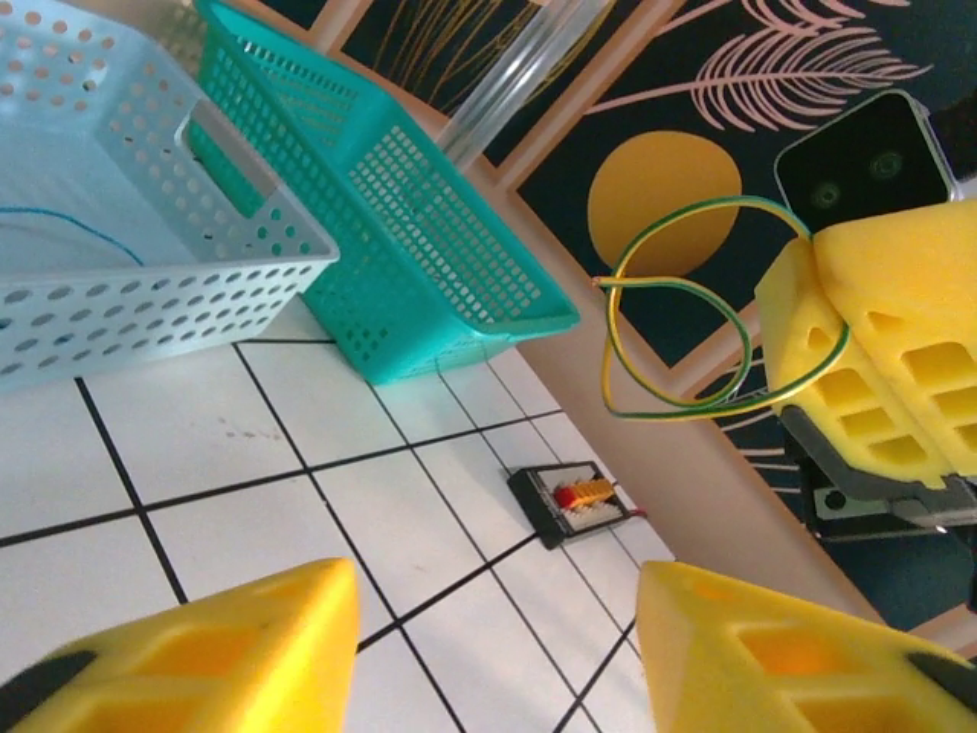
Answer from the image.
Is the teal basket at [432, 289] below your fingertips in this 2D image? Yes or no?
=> No
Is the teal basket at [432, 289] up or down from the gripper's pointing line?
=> Down
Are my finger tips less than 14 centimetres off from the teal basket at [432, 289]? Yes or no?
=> No
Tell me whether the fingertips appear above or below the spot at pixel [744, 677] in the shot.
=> Above
